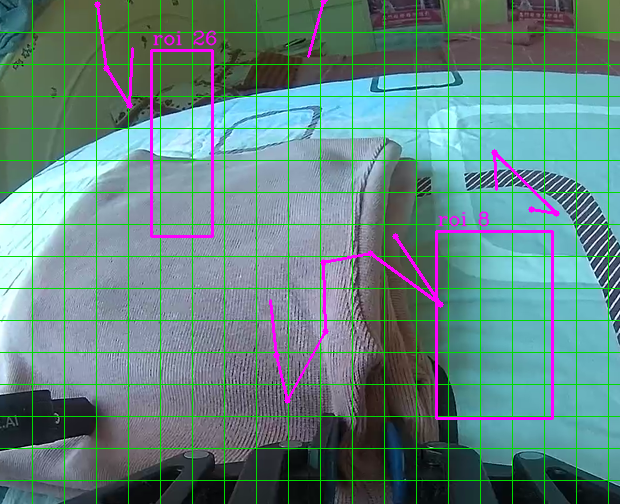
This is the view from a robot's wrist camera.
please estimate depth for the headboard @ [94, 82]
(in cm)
101.8 cm
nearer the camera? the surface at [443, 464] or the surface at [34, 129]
The surface at [443, 464]
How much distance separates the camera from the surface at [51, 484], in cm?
15.1 cm
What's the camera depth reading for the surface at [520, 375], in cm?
15.9 cm
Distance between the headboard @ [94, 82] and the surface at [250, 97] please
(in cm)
74.8 cm
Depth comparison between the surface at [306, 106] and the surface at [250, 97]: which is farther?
The surface at [250, 97]
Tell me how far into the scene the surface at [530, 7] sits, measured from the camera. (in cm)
185.4 cm
